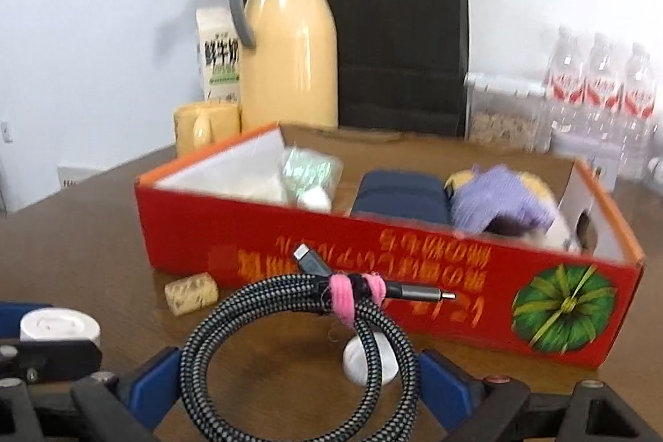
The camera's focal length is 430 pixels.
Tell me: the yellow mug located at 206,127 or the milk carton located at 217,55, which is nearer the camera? The yellow mug
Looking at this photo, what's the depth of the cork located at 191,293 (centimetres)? About 27.4 cm
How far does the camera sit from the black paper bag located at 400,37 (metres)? About 0.570 m
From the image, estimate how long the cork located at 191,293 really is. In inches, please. About 1.4 in
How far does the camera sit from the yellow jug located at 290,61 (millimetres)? About 520 mm
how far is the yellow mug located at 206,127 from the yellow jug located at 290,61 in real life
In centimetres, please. About 13.9 cm
